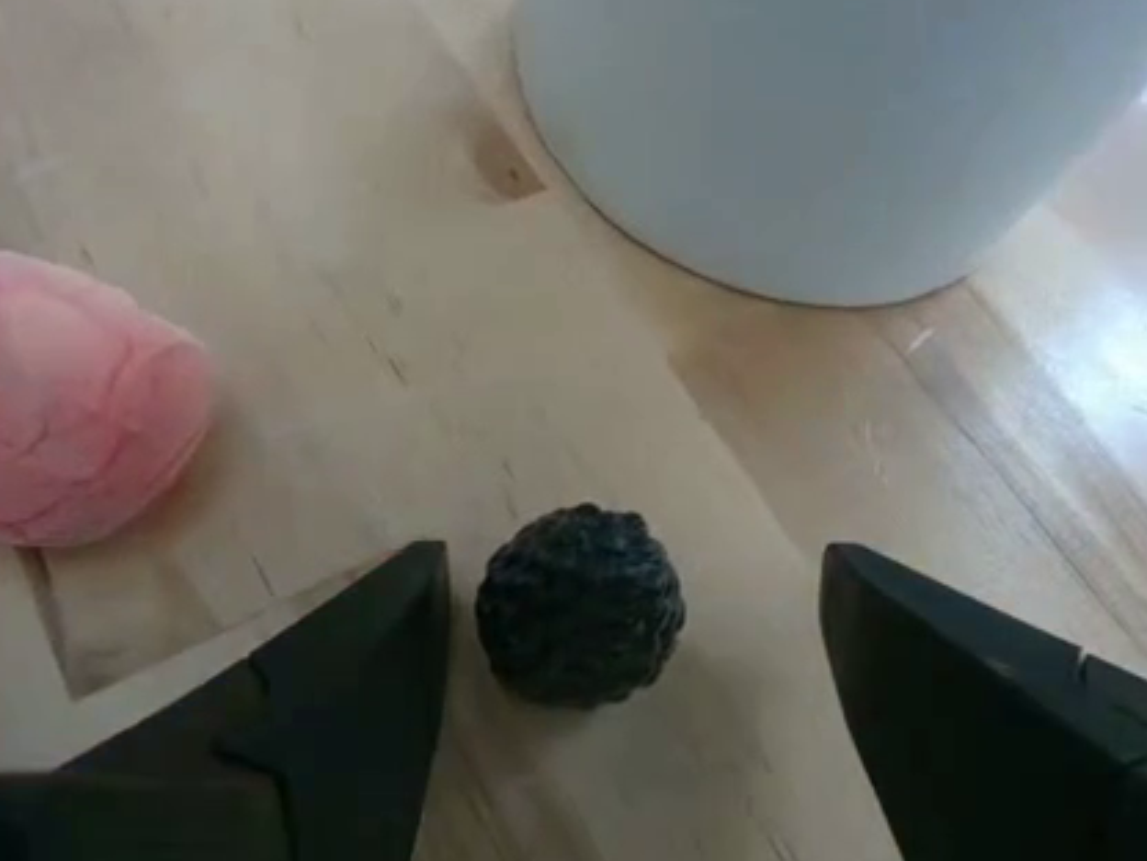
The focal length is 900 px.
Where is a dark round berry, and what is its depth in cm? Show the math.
Position in the image: (583, 594)
Edges: (481, 632), (676, 583)
Span in pixels = √((676 - 481)² + (632 - 583)²) = 201 px
True span ≈ 2.3 cm
Distance = focal length · true span / span in pixels = 900 · 2.3 / 201 = 10.3 cm
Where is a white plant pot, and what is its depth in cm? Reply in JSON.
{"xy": [820, 97], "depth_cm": 11.2}
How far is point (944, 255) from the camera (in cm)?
13.9
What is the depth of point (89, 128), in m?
0.135
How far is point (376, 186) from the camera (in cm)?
14.0
